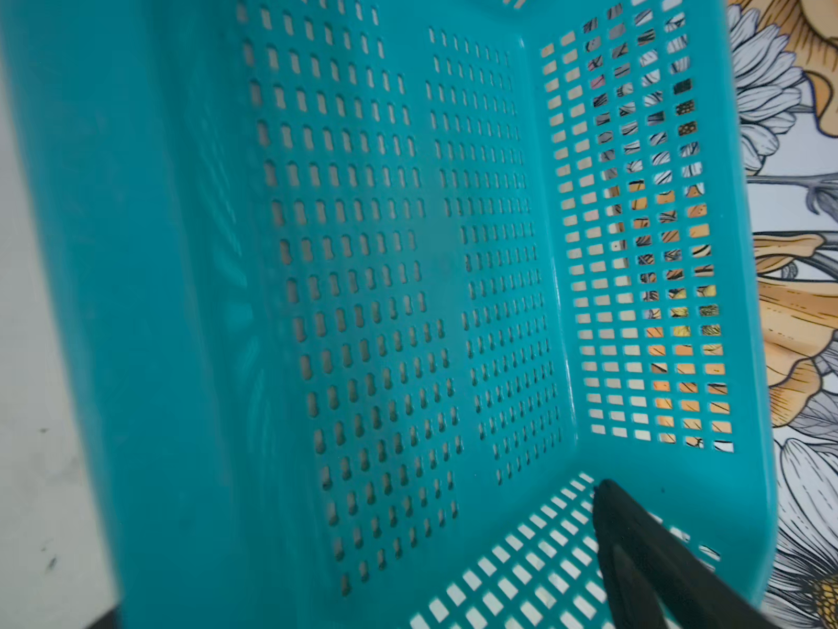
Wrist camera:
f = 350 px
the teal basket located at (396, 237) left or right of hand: left
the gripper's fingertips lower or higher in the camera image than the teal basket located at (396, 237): lower
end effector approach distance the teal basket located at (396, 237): 0.104 m
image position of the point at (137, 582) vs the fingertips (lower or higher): lower
